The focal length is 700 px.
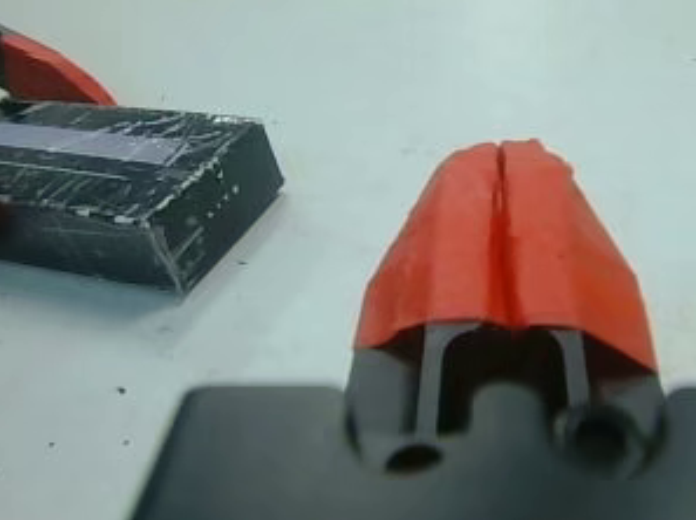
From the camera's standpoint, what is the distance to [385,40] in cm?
31.4

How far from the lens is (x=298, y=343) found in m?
0.184

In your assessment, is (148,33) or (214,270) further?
(148,33)

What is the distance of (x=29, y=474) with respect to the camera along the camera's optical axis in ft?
0.567

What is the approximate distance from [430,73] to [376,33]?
0.053 meters

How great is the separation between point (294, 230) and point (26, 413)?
0.267ft

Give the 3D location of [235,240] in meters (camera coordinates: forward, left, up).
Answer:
(0.224, 0.033, 0.006)

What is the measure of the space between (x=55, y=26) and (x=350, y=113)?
0.210m

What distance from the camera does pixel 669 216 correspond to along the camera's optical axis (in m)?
0.186

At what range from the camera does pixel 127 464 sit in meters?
0.167

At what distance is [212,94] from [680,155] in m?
0.191

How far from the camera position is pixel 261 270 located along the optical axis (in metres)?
0.210

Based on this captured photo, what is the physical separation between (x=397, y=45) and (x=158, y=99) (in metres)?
0.103

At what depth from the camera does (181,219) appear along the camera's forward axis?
20.5 centimetres

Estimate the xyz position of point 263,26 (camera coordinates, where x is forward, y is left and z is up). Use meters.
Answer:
(0.352, 0.040, 0.114)

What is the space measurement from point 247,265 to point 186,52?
6.72 inches

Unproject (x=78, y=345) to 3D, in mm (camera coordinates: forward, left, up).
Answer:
(202, 68, -22)

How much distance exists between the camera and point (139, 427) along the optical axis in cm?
17.5

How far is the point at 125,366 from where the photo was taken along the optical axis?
0.631 ft
